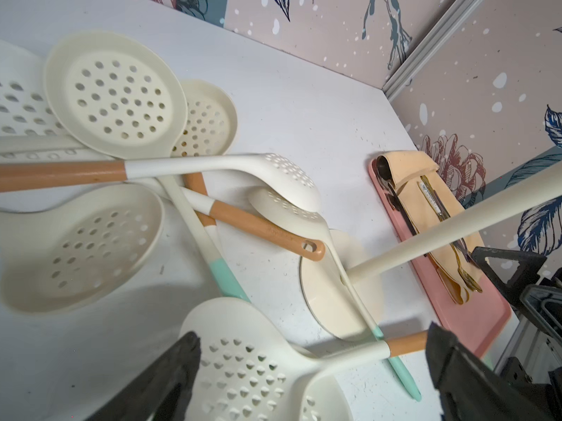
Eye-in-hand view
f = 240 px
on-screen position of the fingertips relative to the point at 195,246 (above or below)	Below
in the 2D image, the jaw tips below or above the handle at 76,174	Below
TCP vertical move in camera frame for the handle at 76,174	Up
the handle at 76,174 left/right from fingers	182 millimeters left
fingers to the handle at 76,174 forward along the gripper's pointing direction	109 millimeters
